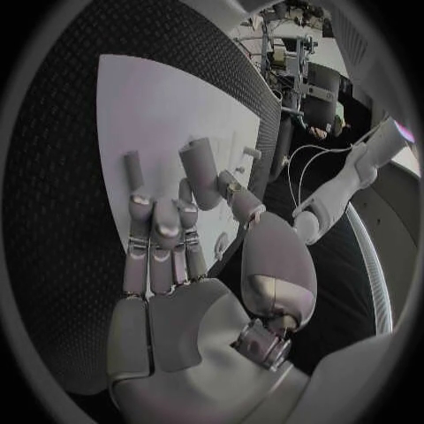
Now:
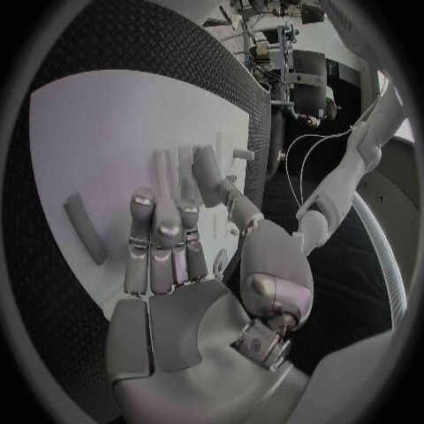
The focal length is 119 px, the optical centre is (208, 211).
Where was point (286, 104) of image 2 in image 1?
[296, 113]
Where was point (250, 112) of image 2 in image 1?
[261, 116]
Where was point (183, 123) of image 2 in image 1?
[210, 118]
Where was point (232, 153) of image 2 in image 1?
[243, 149]
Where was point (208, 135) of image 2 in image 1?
[226, 131]
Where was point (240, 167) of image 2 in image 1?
[248, 162]
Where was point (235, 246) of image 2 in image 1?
[235, 231]
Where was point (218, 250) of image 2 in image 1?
[219, 233]
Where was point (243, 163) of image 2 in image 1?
[250, 160]
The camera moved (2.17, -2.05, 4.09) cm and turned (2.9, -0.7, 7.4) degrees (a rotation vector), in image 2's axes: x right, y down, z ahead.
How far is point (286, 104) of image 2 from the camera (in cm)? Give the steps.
Same point in image 1: (296, 113)
Lens distortion: too large to triangulate
Depth ≈ 73.6 cm
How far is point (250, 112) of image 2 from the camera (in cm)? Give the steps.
Same point in image 1: (261, 116)
Lens distortion: too large to triangulate
Depth ≈ 28.3 cm
